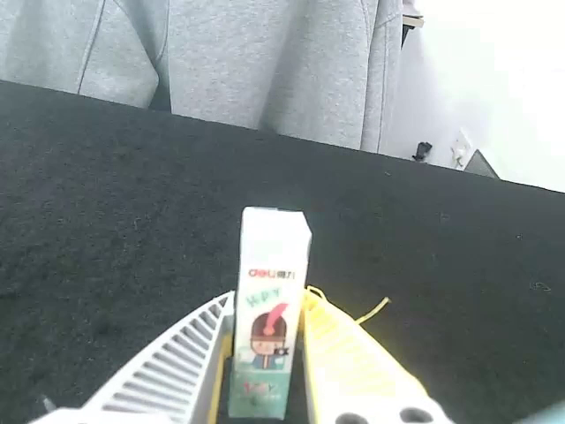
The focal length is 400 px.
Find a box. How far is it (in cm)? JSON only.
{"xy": [261, 340], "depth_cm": 11.5}
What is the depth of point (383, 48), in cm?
61.2
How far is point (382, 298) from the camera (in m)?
0.287
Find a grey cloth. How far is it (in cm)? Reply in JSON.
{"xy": [298, 68], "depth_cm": 62.3}
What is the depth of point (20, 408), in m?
0.190
